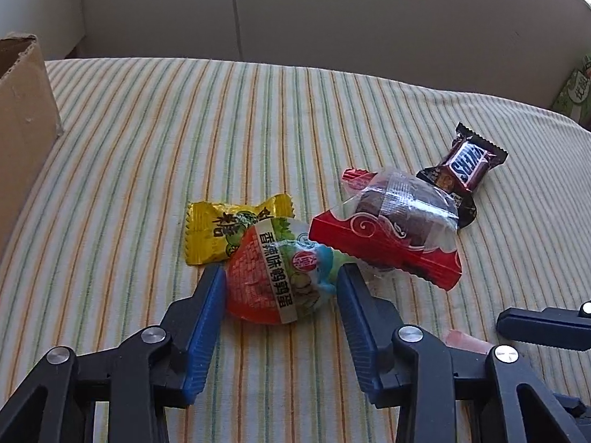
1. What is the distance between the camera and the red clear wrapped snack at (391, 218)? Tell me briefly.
Somewhere near 4.2 inches.
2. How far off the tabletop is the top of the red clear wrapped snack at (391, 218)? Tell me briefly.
It reaches 1.8 inches.
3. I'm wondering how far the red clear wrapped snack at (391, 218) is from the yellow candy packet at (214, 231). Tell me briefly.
They're about 2.8 inches apart.
